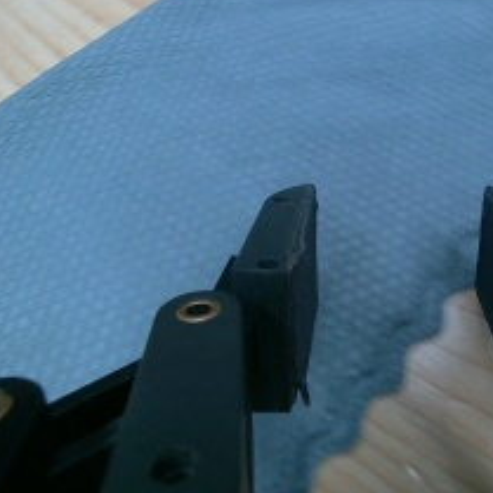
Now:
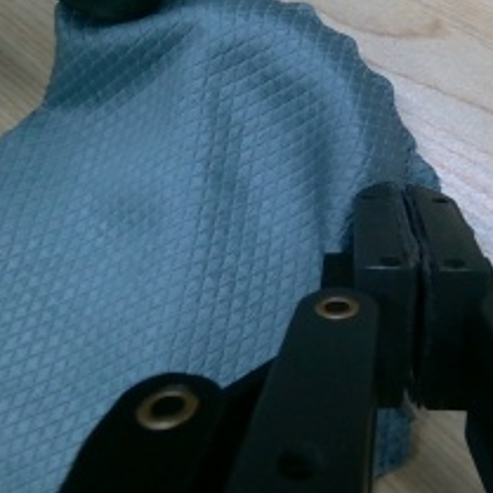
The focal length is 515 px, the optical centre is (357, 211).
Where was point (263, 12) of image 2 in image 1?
out of view
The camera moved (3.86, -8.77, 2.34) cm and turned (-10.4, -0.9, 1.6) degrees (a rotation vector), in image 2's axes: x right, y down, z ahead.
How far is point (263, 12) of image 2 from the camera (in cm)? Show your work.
Match in image 1: out of view, so can't triangulate
Depth by eye ≈ 10.3 cm
